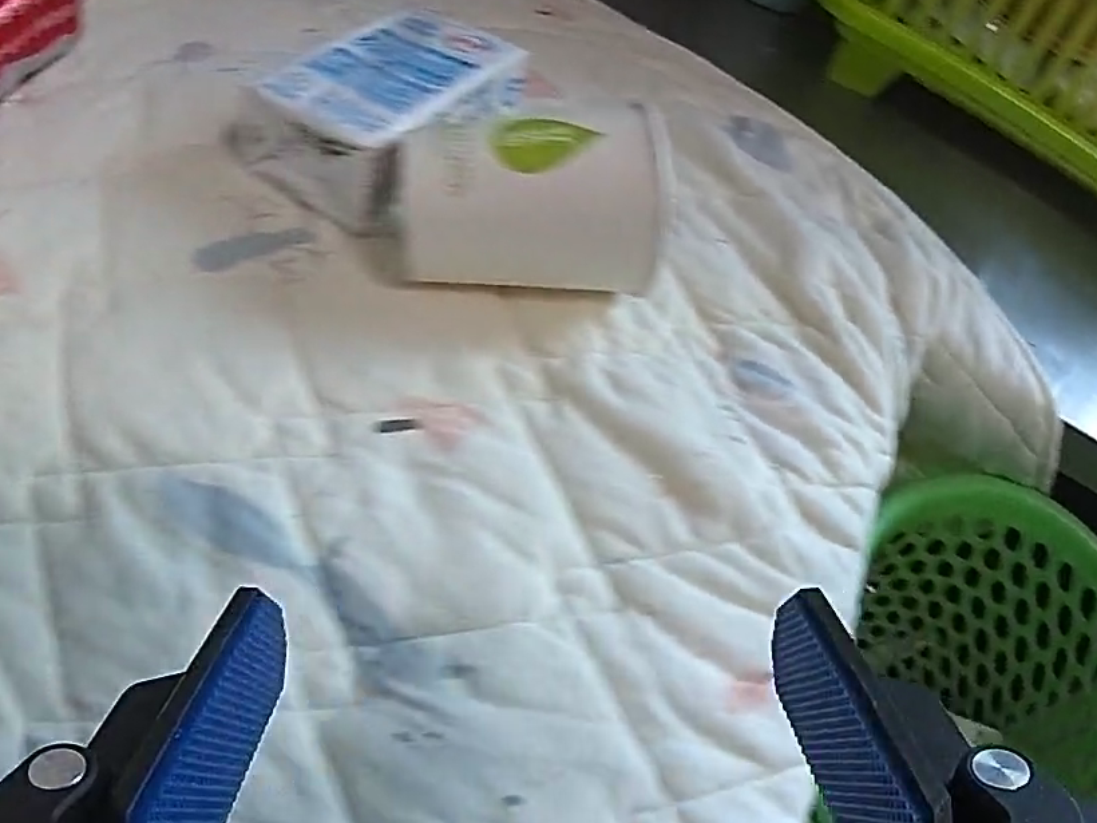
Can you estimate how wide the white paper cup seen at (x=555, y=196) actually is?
Approximately 8.5 cm.

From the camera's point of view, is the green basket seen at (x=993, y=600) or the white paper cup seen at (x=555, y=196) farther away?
The green basket.

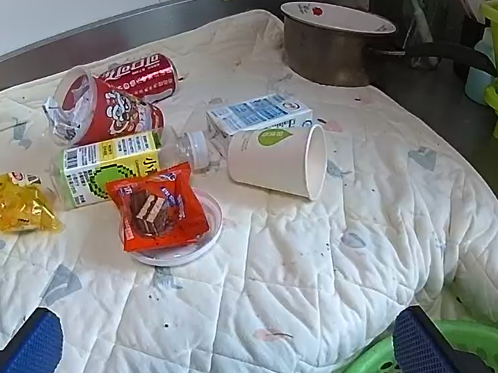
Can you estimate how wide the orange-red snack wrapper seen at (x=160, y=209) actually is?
Approximately 6.7 cm.

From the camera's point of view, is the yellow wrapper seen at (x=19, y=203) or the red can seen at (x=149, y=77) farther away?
The red can.

